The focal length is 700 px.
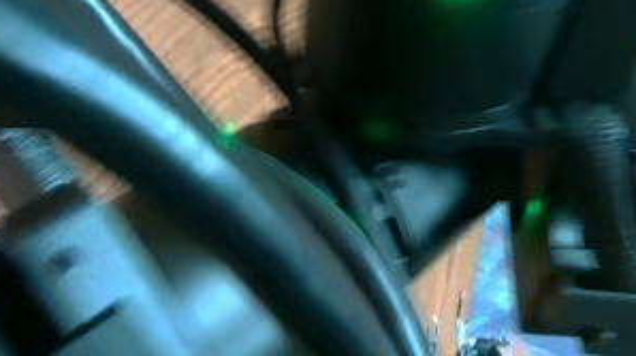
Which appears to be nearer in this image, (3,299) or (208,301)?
(3,299)

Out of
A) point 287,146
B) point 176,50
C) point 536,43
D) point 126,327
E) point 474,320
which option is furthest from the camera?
point 474,320

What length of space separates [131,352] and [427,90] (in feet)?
0.229

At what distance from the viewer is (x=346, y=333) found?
6.5cm

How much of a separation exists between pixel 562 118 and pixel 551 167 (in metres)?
0.015

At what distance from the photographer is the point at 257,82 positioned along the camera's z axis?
2.347 feet

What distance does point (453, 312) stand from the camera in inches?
32.24

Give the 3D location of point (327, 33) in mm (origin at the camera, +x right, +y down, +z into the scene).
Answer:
(2, -29, 138)

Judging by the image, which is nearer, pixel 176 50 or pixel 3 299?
pixel 3 299

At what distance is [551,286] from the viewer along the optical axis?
0.160 meters

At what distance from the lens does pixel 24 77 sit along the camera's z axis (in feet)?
0.174

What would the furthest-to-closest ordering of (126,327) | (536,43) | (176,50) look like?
(176,50), (536,43), (126,327)

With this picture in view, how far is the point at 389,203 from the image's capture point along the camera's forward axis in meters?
0.154

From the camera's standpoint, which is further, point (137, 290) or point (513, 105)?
point (513, 105)

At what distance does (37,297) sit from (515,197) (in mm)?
118

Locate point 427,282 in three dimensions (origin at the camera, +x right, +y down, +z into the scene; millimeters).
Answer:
(128, 120, 801)

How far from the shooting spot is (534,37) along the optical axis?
0.125 m

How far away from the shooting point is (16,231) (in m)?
0.111

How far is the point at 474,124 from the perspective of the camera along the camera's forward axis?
0.146 m

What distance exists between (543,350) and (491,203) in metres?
1.134

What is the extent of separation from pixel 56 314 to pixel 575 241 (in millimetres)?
109

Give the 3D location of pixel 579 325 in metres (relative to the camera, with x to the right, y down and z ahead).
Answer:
(0.064, 0.036, 0.165)
